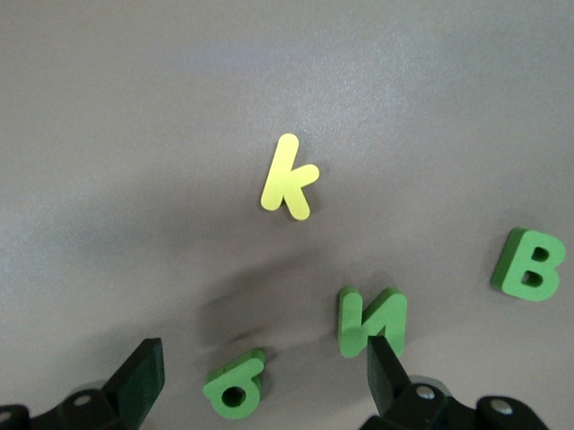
What depth would a depth sensor at the camera report for the small bright green letter at pixel (x=525, y=273)?
Looks like 0.161 metres.

What direction, left or right, puts the gripper in line with the small bright green letter at pixel (x=525, y=273)?
I'm going with right.

in the cam frame, jaws up or down toward the small bright green letter at pixel (x=525, y=273)
Go up.

